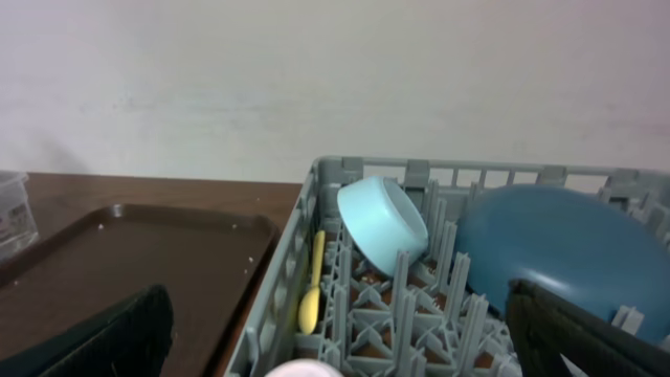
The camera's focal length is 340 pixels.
The 3D distance between the surface at (496, 192) and the surface at (345, 161) comes to 21 cm.
The real-world distance between the surface at (534, 251) and the surface at (191, 279) is approximately 37 cm.
The distance from the camera to the surface at (345, 161) is 50 cm.
The surface at (150, 18) has a depth from the camera of 55 cm.
Between the surface at (608, 340) and the surface at (330, 303), the one more in the foreground is the surface at (608, 340).
